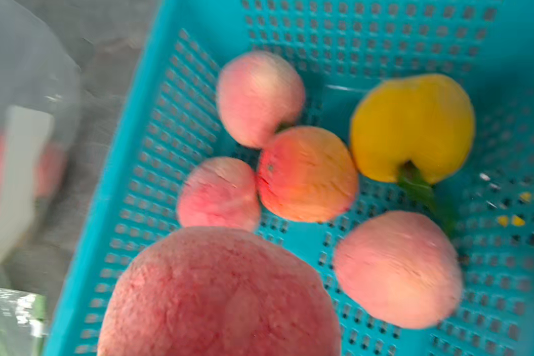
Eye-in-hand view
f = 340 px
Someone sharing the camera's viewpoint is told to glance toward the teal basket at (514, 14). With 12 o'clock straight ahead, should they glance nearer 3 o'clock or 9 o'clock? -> 3 o'clock
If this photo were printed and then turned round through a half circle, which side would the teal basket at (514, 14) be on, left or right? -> left
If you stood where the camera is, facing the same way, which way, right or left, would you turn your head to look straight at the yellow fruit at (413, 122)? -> right
